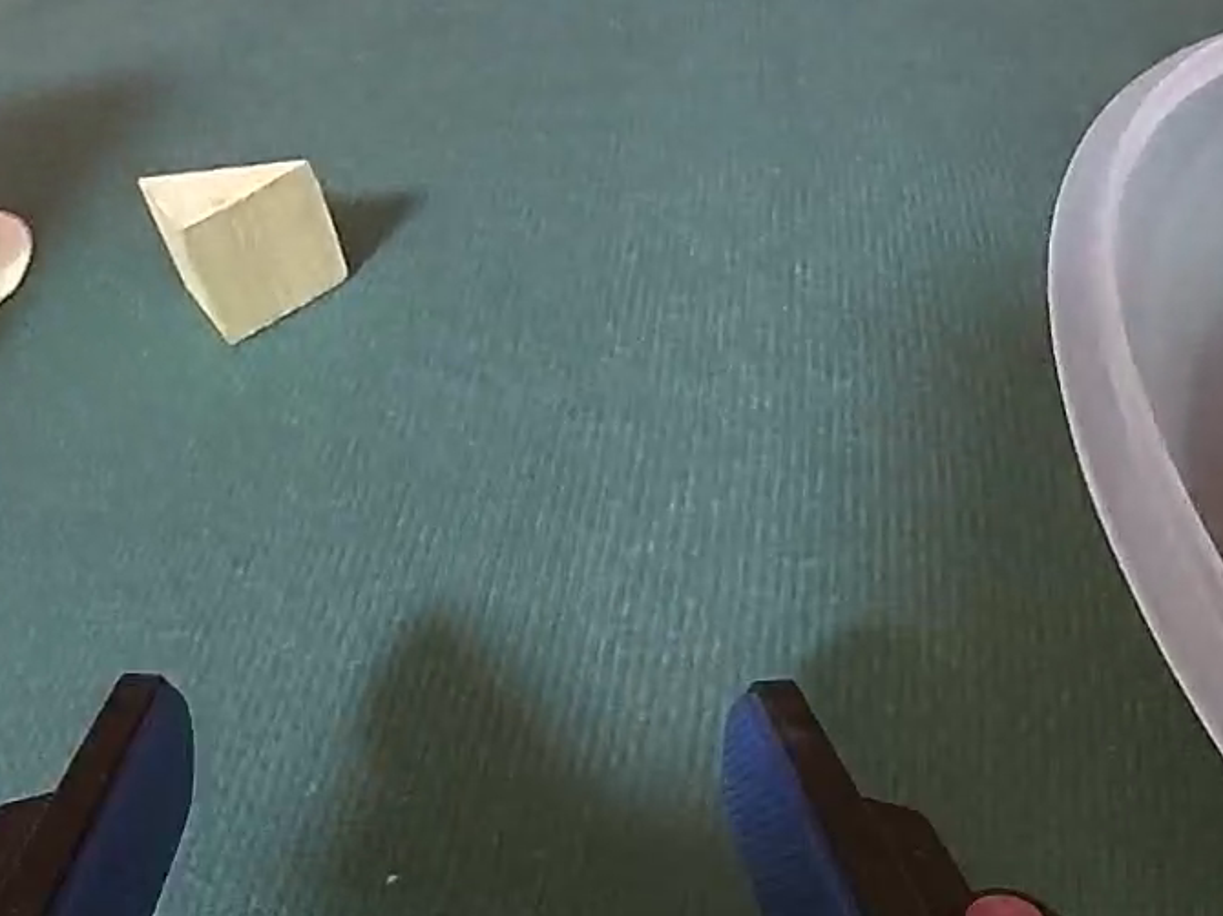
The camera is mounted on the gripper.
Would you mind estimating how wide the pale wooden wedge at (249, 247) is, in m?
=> ~0.032 m
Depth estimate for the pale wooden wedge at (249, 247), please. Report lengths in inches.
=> ~8.3 in
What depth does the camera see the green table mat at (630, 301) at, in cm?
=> ~20.6 cm
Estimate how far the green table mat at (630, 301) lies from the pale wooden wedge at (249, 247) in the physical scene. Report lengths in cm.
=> ~7.2 cm
